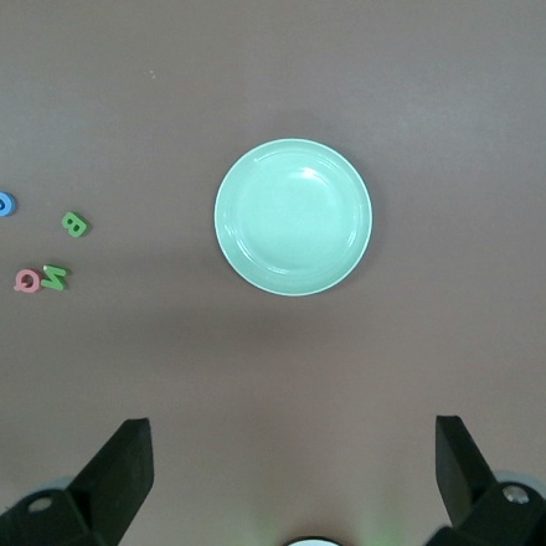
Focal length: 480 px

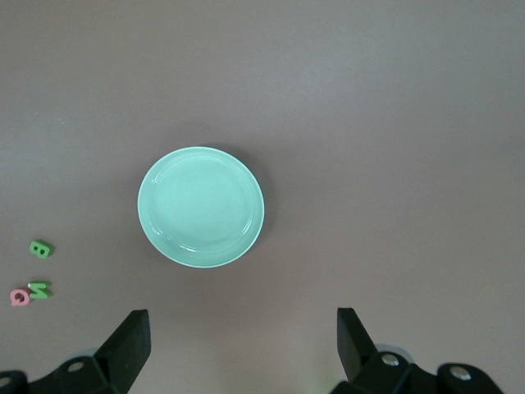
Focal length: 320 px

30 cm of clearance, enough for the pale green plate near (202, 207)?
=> yes
